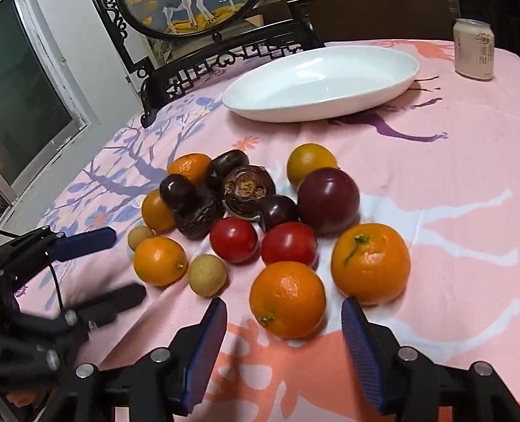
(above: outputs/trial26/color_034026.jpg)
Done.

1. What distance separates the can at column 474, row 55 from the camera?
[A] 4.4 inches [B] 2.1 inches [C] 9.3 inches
[C]
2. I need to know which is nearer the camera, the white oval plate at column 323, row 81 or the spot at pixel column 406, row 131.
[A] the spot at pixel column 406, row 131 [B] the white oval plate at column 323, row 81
[A]
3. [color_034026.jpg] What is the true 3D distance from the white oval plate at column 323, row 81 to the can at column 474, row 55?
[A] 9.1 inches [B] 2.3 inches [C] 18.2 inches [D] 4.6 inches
[A]
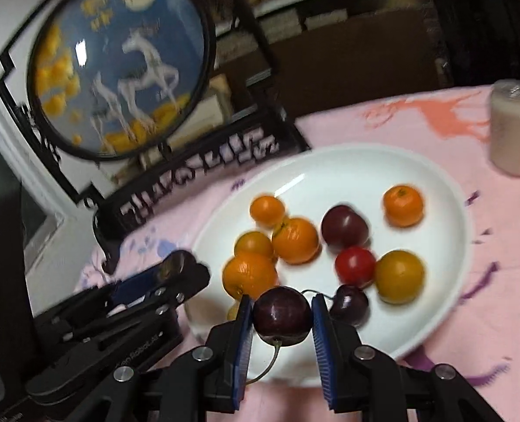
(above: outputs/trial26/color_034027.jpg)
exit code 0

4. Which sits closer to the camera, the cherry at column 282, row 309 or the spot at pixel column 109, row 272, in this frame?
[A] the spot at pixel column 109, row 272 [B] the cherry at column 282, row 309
[B]
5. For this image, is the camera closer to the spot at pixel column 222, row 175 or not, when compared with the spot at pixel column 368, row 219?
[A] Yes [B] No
[B]
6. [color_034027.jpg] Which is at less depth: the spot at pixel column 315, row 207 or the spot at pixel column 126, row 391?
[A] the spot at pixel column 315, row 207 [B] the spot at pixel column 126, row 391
[B]
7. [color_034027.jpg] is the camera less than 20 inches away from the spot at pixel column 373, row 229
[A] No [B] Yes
[B]
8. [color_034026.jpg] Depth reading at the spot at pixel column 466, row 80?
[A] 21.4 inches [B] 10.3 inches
[B]
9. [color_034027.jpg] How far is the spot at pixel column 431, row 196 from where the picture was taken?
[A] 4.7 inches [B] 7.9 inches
[B]
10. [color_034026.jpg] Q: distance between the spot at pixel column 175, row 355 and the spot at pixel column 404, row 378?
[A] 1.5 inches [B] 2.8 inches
[B]
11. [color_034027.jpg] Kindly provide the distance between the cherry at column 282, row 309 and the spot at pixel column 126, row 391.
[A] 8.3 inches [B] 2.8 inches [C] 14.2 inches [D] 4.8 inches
[B]
